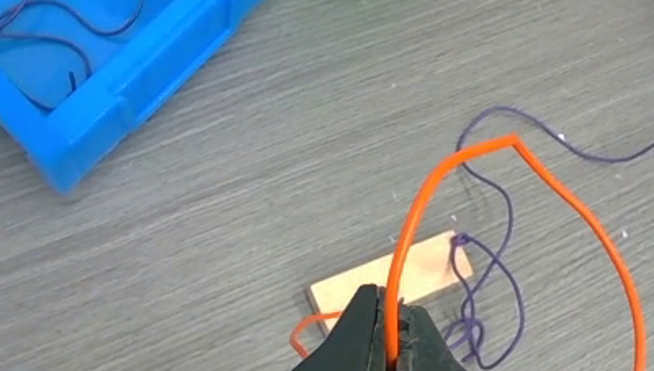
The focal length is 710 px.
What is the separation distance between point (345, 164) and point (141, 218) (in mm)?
100

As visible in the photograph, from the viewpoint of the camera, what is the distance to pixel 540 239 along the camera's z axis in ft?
1.163

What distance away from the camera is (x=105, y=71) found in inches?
11.74

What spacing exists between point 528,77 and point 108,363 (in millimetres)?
260

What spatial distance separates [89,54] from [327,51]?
11.7 centimetres

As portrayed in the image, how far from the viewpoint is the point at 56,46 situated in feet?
1.173

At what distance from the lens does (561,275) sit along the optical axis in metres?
0.348

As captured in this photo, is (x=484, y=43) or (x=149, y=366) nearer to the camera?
(x=149, y=366)

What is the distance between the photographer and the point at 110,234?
0.330 meters

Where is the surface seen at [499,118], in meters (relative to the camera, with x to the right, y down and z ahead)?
(0.094, -0.036, 0.378)

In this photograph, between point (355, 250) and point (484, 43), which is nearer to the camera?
point (355, 250)

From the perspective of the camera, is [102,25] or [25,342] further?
[102,25]

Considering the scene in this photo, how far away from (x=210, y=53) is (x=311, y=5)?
72mm

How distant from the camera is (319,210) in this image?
34.6 cm

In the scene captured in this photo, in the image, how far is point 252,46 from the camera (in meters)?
0.375

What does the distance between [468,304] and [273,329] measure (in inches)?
3.71

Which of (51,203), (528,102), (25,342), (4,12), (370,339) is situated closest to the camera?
(370,339)

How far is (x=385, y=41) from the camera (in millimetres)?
386

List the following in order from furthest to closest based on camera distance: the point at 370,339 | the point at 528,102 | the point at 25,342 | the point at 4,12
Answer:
the point at 528,102, the point at 4,12, the point at 25,342, the point at 370,339

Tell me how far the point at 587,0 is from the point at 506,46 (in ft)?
0.220

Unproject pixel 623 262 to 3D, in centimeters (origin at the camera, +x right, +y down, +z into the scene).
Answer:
(15.1, 3.9, 34.3)

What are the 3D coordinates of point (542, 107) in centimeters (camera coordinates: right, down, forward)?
(12.0, -4.4, 38.4)

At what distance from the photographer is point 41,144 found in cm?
27.9
